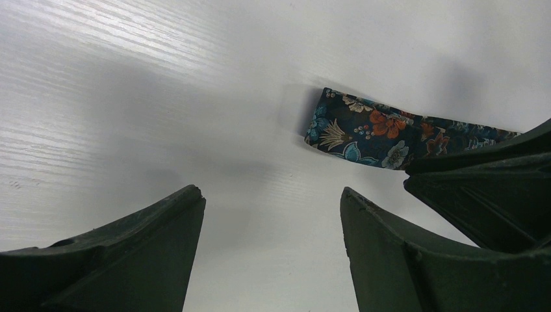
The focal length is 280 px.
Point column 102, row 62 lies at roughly 5.7 in from the camera.
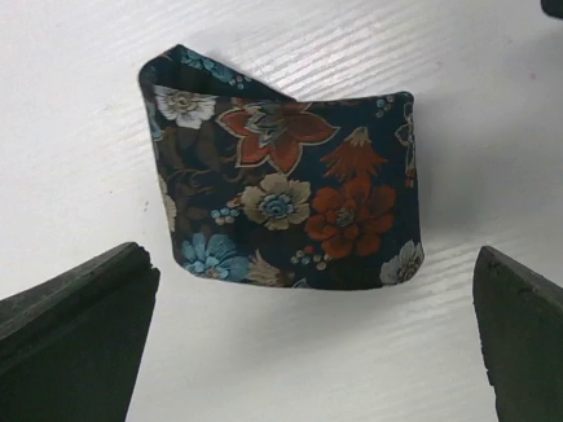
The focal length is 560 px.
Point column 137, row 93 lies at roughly 10.5 in from the camera.
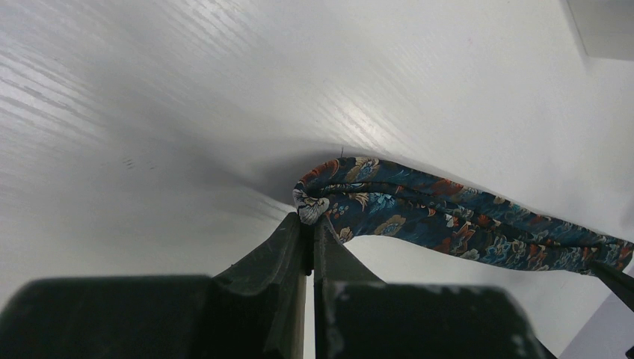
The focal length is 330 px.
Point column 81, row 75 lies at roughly 4.3 in from the camera.
